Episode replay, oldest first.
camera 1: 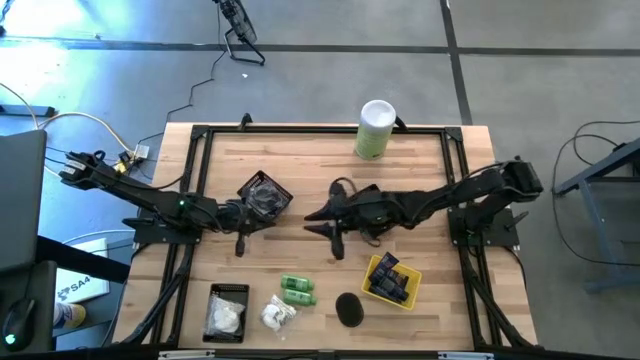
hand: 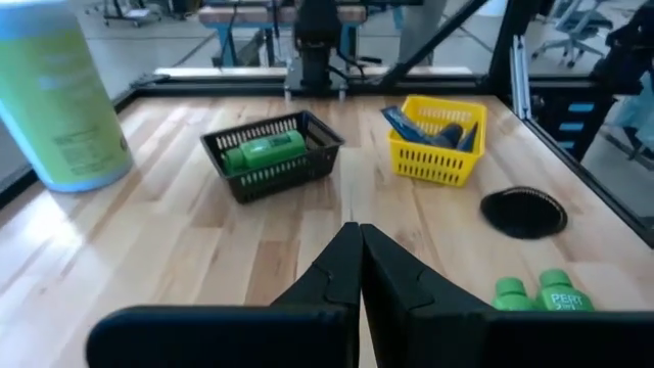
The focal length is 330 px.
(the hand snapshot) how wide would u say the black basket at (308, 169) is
0.157 metres

